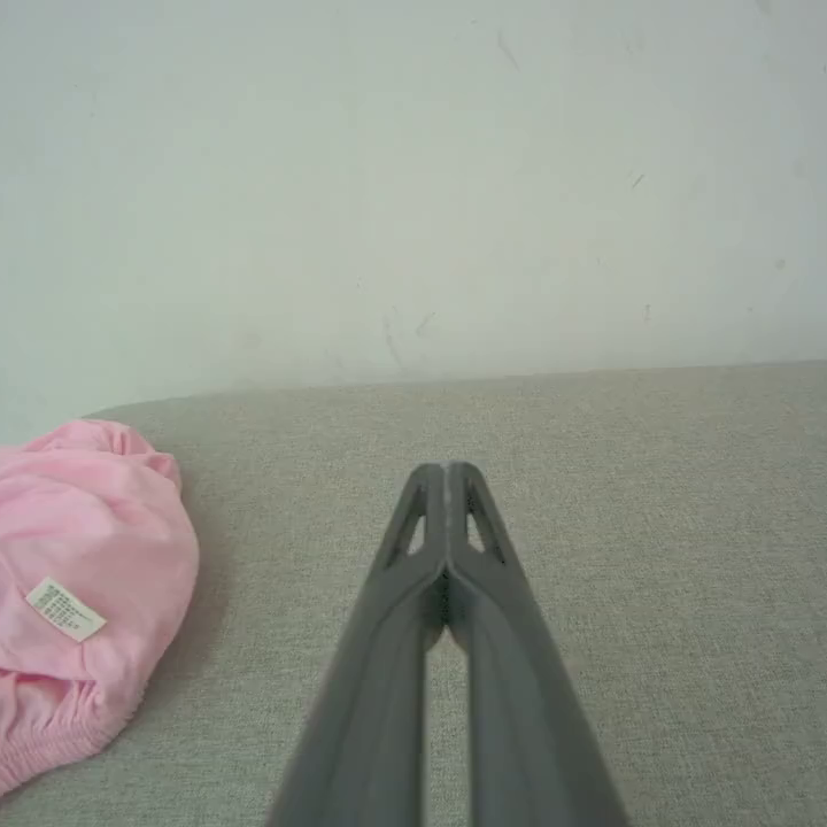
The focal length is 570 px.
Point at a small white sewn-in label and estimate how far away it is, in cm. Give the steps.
Position in the image: (67, 612)
Endpoints: (34, 587), (93, 633)
Apparent span = sqrt((93 - 34)^2 + (633 - 587)^2) = 75 px
Real span ≈ 2.9 cm
Depth = focal length * real span / apparent span = 570 * 2.9 / 75 = 22.0 cm
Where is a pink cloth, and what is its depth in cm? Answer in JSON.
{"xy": [56, 509], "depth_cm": 25.0}
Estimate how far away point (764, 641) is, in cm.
23.8
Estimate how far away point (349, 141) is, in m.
0.484
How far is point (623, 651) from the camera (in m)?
0.238
